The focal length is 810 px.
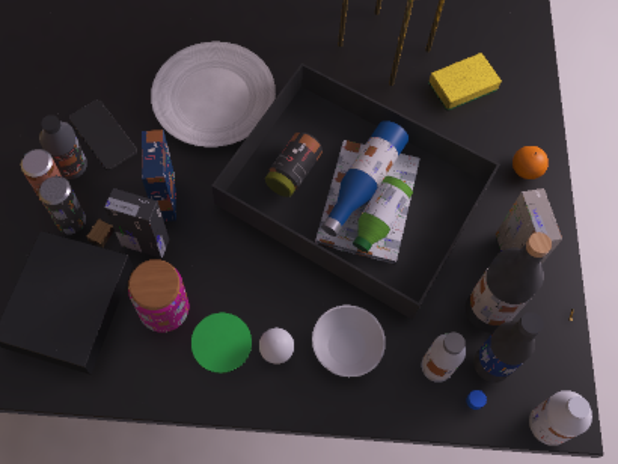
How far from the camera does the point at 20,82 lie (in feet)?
5.040

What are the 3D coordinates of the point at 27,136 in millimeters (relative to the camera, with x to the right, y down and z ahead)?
(-533, -180, 1490)

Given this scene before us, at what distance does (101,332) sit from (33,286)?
0.137 metres

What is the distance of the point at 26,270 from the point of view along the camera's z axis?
1.332m

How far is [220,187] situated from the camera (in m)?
1.421

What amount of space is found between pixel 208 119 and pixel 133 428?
905 mm

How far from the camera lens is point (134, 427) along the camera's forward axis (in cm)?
203.2

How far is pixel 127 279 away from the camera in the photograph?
1.386 meters

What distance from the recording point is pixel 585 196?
2.328 metres

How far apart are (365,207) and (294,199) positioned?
12.7 centimetres

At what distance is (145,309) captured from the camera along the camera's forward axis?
1.254 metres

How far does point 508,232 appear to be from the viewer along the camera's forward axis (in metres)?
1.383

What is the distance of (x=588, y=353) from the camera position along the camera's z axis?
4.510 feet

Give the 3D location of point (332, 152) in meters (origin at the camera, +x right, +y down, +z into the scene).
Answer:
(0.043, -0.147, 1.497)

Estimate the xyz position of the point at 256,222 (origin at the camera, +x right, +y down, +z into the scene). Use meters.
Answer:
(-0.091, -0.018, 1.408)
